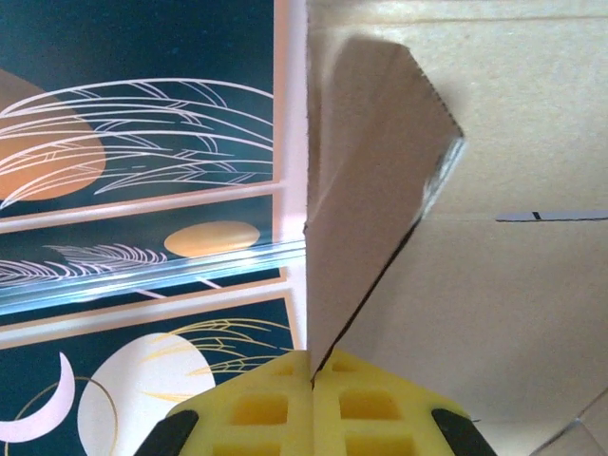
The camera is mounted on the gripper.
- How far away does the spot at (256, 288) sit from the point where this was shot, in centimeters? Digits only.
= 80.3
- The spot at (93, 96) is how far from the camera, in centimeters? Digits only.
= 35.7
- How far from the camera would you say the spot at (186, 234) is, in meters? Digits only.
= 0.676
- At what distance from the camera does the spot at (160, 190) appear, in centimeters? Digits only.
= 52.9
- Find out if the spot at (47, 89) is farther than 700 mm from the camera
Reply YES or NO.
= NO.
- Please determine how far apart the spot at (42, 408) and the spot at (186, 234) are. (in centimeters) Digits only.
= 42.6
